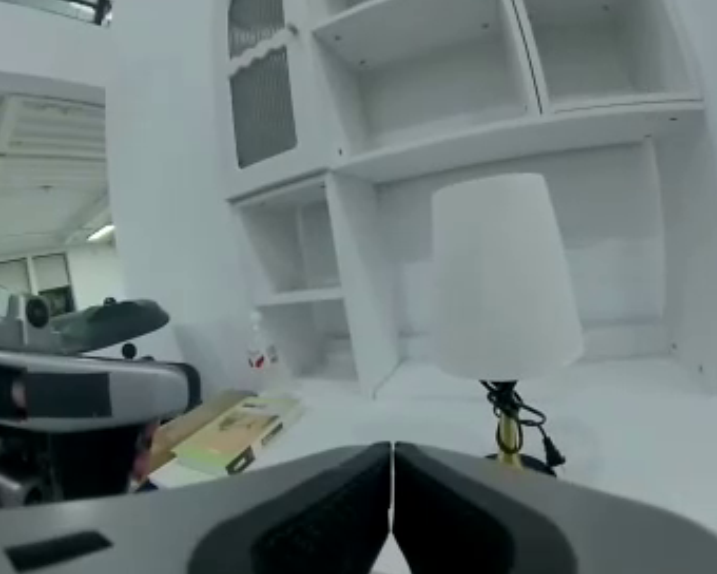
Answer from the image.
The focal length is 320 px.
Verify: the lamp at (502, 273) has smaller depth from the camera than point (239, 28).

yes

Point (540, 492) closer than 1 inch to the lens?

no

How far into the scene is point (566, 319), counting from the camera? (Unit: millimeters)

approx. 245 millimeters

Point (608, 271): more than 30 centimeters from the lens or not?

yes

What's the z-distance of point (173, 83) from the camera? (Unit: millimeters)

approx. 1184 millimeters

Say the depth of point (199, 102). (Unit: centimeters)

approx. 111.5 centimeters

